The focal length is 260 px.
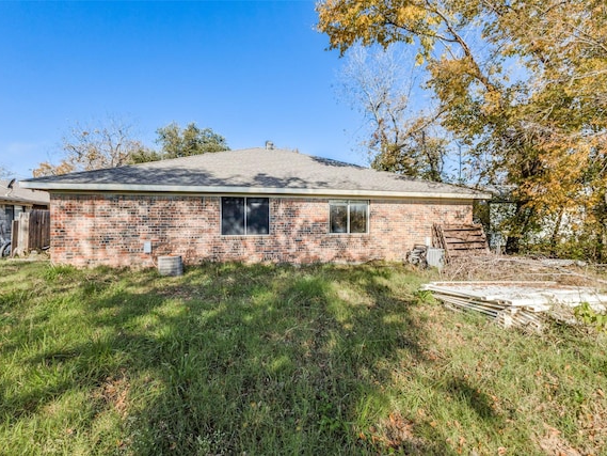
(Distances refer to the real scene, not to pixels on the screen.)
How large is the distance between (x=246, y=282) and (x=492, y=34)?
11.0 meters

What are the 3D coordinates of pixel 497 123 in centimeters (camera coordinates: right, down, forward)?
(674, -364, 945)

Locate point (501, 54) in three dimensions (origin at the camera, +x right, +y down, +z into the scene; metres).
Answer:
(6.46, -5.65, 8.87)

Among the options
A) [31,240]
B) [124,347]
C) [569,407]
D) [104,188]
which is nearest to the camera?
[569,407]

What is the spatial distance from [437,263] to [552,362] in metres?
5.42

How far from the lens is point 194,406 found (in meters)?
2.33

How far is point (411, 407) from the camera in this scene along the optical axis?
8.13 ft

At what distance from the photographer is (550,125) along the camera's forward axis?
8.08 m

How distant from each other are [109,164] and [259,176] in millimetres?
22007

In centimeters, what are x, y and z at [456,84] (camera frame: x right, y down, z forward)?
(546, -515, 970)

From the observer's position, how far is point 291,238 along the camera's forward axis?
875cm

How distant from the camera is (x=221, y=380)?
105 inches

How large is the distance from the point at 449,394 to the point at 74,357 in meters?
4.00

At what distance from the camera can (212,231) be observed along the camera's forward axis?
8.17m

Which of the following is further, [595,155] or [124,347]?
[595,155]

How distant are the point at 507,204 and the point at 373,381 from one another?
36.4 feet

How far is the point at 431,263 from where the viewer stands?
8376 millimetres

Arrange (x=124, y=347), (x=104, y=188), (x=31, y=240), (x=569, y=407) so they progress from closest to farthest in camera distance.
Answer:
(x=569, y=407) → (x=124, y=347) → (x=104, y=188) → (x=31, y=240)

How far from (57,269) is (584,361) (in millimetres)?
9995

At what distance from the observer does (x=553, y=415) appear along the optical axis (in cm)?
245

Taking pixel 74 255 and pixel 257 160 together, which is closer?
pixel 74 255

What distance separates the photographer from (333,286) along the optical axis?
5773mm

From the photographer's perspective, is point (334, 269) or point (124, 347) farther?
point (334, 269)
